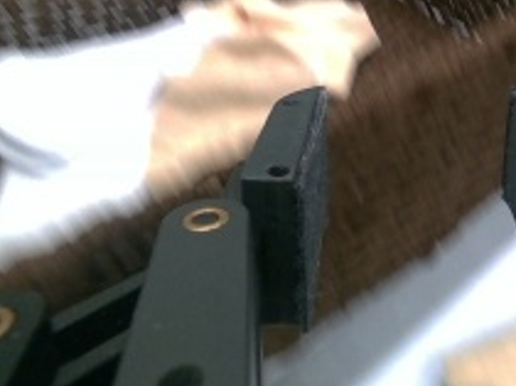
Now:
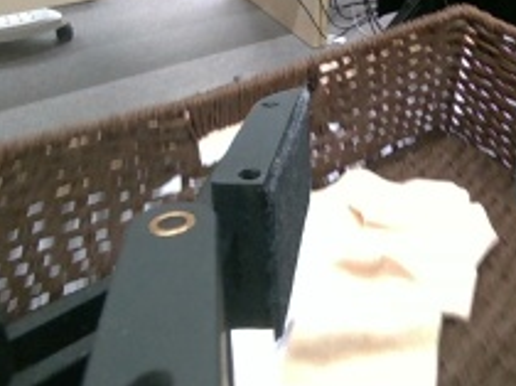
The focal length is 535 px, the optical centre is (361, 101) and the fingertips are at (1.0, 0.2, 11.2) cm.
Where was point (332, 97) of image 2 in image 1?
out of view
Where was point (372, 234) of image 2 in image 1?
[256, 27]
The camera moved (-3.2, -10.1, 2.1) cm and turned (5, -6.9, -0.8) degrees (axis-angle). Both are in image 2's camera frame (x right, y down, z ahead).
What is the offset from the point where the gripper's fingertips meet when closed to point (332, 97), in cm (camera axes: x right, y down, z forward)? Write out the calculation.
Same point in image 1: out of view, so can't triangulate
Depth by eye ≈ 37.0 cm
Right of the camera = (x - centre x) · depth / focal length = (332 - 361) · 37.0 / 535 = -2.0 cm
Down from the camera = (y - centre y) · depth / focal length = (97 - 101) · 37.0 / 535 = -0.3 cm
Offset = (right, down, depth) - fingertips = (-2.0, -0.3, 37.0) - (1.0, 0.2, 11.2) = (-3.0, -0.5, 25.8) cm
Is that point where the fingertips would close? no
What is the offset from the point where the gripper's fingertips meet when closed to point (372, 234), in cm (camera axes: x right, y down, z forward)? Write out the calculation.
Same point in image 1: (256, 27)
Lens distortion: small
Corrected for the turn = (256, 27) rotated by (-5, 6.9, 0.8) degrees = (323, 74)
Parallax in y = 74 - 234 = -160 px
Pixels from centre = 74 - 101 = -27 px
Depth = (focal length · move down - pixels from centre · move ahead) / parallax = (535 · (-10.1) - (-27) · 2.1) / (-160) = (-5403.5 - (-56.7)) / (-160) = -5346.8 / (-160) = 33.4 cm
Right of the camera = (x - centre x) · depth / focal length = (372 - 361) · 33.4 / 535 = 0.7 cm
Down from the camera = (y - centre y) · depth / focal length = (234 - 101) · 33.4 / 535 = 8.3 cm
Offset = (right, down, depth) - fingertips = (0.7, 8.3, 33.4) - (1.0, 0.2, 11.2) = (-0.3, 8.1, 22.2) cm
Is that point where the fingertips would close? no
